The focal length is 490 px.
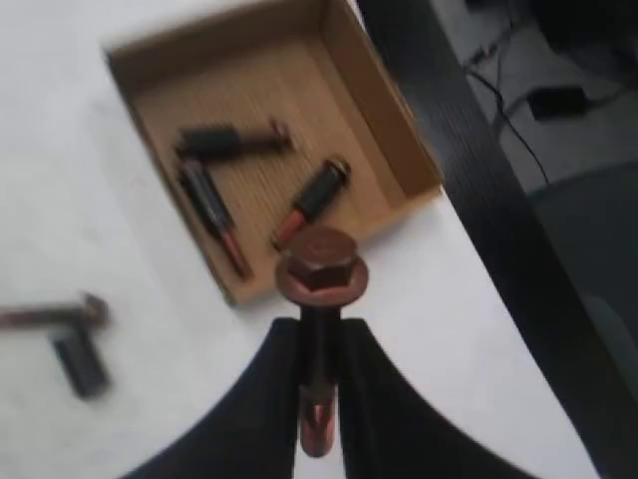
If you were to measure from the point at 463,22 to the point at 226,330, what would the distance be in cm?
128.6

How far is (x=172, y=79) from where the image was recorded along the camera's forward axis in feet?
1.05

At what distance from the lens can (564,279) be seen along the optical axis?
1.235 feet

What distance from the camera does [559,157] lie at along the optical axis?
51.22 inches

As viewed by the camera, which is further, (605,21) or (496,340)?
(605,21)

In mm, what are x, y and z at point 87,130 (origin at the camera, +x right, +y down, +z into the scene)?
(-149, -56, 318)

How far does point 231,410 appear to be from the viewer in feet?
0.25

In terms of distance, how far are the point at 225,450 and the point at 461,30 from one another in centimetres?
144.2

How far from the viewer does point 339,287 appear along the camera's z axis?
0.331 ft

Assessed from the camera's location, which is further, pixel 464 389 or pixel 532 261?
pixel 532 261

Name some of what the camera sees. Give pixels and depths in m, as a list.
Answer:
- copper-coloured bolt (321, 274): 0.099 m

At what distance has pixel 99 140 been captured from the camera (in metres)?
0.32

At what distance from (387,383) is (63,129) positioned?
0.30m

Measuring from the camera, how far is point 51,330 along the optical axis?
0.29m

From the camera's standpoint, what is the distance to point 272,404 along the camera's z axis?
0.260 ft

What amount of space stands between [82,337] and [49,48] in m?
0.19

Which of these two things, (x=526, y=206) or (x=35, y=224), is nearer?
(x=35, y=224)

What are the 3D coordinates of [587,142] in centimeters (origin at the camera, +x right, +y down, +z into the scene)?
(72.5, -20.4, 134.0)
